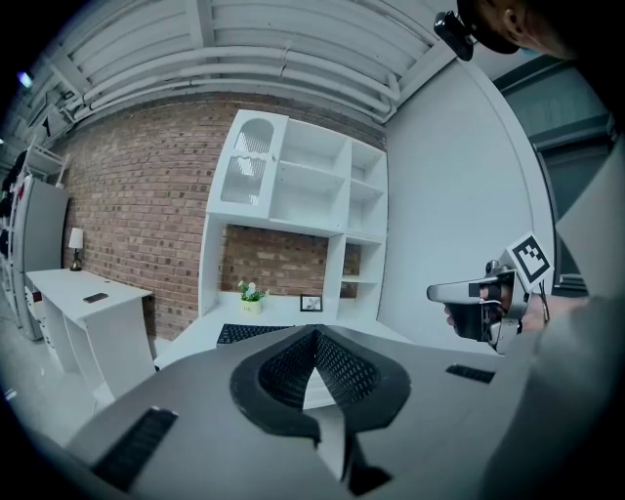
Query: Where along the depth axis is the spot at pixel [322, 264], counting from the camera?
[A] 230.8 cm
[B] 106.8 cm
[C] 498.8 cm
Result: [B]
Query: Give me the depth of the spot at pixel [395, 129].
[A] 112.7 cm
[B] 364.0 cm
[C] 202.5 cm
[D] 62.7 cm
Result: [A]
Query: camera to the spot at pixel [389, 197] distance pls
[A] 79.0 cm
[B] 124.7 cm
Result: [B]
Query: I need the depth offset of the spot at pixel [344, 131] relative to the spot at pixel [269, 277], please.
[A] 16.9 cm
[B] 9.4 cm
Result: [A]
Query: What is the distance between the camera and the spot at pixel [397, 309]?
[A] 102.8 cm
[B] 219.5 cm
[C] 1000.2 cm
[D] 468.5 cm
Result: [A]
